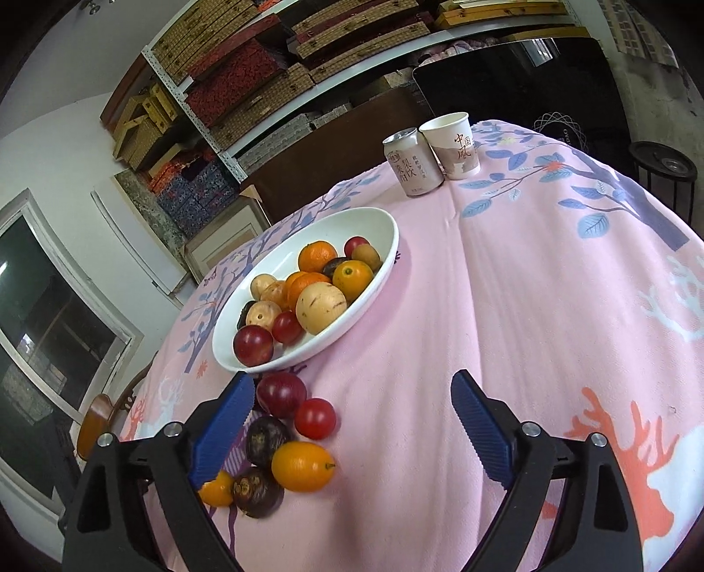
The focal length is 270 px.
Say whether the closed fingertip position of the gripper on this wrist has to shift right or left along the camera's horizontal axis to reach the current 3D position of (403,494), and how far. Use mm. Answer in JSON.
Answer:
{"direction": "right", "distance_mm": 26}

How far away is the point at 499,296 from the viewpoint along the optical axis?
0.17m

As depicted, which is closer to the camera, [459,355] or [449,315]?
[459,355]

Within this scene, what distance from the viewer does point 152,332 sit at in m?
1.15

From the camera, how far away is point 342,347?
23.1cm

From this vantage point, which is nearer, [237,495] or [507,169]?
[237,495]

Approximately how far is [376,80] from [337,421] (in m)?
1.23

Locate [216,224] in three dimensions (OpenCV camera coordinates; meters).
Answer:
(-0.713, -0.392, 1.241)

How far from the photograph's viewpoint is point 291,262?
15.40 inches

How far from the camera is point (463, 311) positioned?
187 mm

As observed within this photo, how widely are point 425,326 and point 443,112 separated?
969 mm

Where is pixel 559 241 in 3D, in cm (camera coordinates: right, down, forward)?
(16.0, -4.6, 16.3)

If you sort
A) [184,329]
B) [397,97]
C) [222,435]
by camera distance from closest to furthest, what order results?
[222,435] → [184,329] → [397,97]

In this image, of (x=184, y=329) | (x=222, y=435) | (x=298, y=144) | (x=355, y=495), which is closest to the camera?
(x=222, y=435)

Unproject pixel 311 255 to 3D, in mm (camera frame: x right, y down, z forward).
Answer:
(-46, -49, 293)

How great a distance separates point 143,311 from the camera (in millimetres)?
1132

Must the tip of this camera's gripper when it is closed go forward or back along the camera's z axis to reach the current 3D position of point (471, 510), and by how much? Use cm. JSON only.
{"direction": "back", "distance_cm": 3.5}

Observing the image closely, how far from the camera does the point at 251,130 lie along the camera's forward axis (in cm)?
98.6

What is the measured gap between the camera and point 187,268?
56.92 inches

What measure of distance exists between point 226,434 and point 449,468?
11.2cm

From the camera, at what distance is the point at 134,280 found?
1.11m

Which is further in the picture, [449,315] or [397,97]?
[397,97]

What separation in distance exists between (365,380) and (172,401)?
0.34 metres

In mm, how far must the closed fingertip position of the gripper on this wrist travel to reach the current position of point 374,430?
59

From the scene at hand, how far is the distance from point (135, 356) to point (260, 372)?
1332 millimetres

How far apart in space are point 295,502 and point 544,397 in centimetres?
17.1

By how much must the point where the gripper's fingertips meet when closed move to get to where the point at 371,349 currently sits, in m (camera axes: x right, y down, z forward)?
(0.013, 0.003, 0.085)
